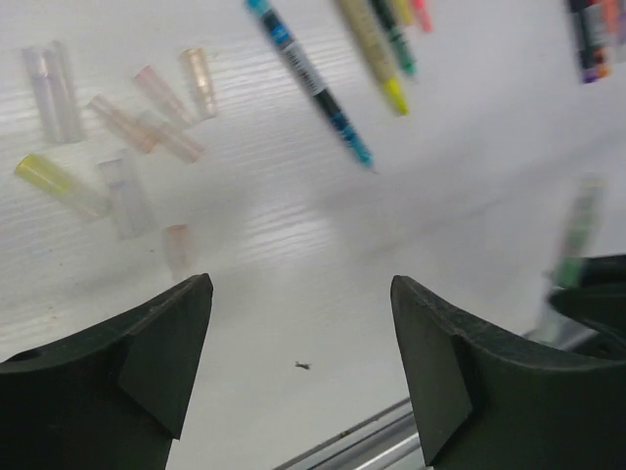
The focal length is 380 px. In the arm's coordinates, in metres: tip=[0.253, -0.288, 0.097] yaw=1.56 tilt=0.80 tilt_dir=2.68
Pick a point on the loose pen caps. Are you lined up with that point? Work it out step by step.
Loose pen caps: at (128, 126)
Where the gripper would land if lowered straight down: (247, 243)
Offset right in the image ≈ -0.058 m
Offset up in the image ≈ 0.064 m
Image right, in the arm's axes = (cos(yaw), sin(yaw)) = (cos(1.56), sin(1.56)) = (0.011, 1.000)
Image up, in the arm's axes = (-sin(yaw), cos(yaw)) = (-1.000, 0.011)
Move = offset right × image right + offset up × image up = -0.058 × (0.011, 1.000) + 0.064 × (-1.000, 0.011) = (-0.065, -0.057) m
Goal = tip + move = (0.253, -0.288) + (-0.065, -0.057) = (0.188, -0.345) m
Distance to move = √((-0.065)² + (-0.057)²) = 0.086 m
Lined up (within 0.02 m)? 0.086 ≥ 0.02, so no
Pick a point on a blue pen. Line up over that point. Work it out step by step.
Blue pen: at (310, 87)
Where the gripper would land if lowered straight down: (247, 243)
Offset right in the image ≈ 0.037 m
Offset up in the image ≈ 0.088 m
Image right, in the arm's axes = (cos(yaw), sin(yaw)) = (cos(1.56), sin(1.56)) = (0.011, 1.000)
Image up, in the arm's axes = (-sin(yaw), cos(yaw)) = (-1.000, 0.011)
Move = offset right × image right + offset up × image up = 0.037 × (0.011, 1.000) + 0.088 × (-1.000, 0.011) = (-0.088, 0.038) m
Goal = tip + move = (0.253, -0.288) + (-0.088, 0.038) = (0.165, -0.250) m
Distance to move = √((-0.088)² + 0.038²) = 0.096 m
Lined up before moving (within 0.02 m)? 0.096 ≥ 0.02, so no
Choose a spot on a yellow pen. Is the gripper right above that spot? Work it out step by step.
Yellow pen: at (378, 60)
Where the gripper would land if lowered straight down: (247, 243)
Offset right in the image ≈ 0.080 m
Offset up in the image ≈ 0.106 m
Image right, in the arm's axes = (cos(yaw), sin(yaw)) = (cos(1.56), sin(1.56)) = (0.011, 1.000)
Image up, in the arm's axes = (-sin(yaw), cos(yaw)) = (-1.000, 0.011)
Move = offset right × image right + offset up × image up = 0.080 × (0.011, 1.000) + 0.106 × (-1.000, 0.011) = (-0.105, 0.081) m
Goal = tip + move = (0.253, -0.288) + (-0.105, 0.081) = (0.148, -0.207) m
Distance to move = √((-0.105)² + 0.081²) = 0.133 m
Lined up (within 0.02 m)? 0.133 ≥ 0.02, so no
